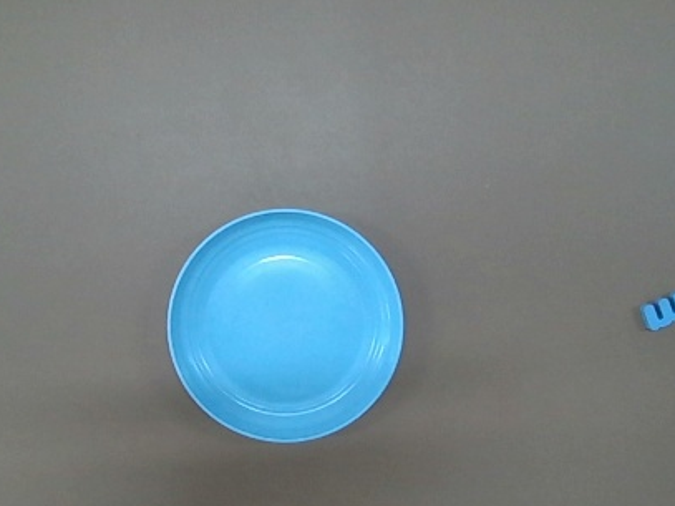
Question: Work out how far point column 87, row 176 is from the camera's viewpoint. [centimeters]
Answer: 53.5

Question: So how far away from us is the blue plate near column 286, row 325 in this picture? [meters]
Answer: 0.551

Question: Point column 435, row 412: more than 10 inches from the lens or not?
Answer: Yep.

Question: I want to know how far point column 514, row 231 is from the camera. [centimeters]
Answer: 57.3

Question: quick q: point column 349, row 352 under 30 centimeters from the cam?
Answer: Nope.

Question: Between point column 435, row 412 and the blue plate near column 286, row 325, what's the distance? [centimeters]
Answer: 15.4

